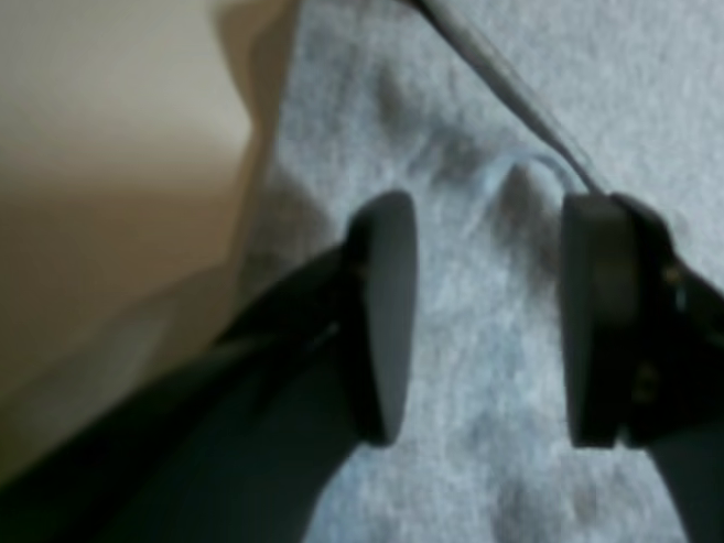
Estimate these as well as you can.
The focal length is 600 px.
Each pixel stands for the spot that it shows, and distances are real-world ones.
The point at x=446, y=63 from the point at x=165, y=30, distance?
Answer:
73 mm.
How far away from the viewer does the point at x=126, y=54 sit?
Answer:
162 mm.
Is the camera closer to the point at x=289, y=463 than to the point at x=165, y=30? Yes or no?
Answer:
Yes.
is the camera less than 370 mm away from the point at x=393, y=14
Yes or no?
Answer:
Yes.
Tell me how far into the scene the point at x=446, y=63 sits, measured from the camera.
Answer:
172 mm.
